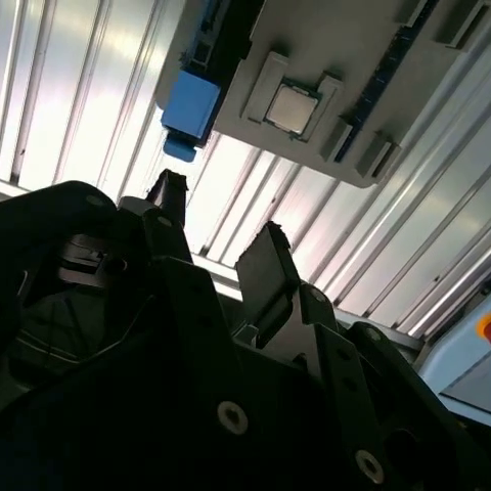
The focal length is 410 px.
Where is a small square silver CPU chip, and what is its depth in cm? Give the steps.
Location: (293, 106)
Opposite edges: (273, 100), (309, 118)
Apparent size = sqrt((309 - 273)^2 + (118 - 100)^2) = 40 px
Actual size ≈ 3.2 cm
Distance from the camera = focal length * actual size / apparent size = 410 * 3.2 / 40 = 32.8 cm
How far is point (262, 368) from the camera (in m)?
0.087
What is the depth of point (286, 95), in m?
0.323
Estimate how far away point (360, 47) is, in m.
0.309
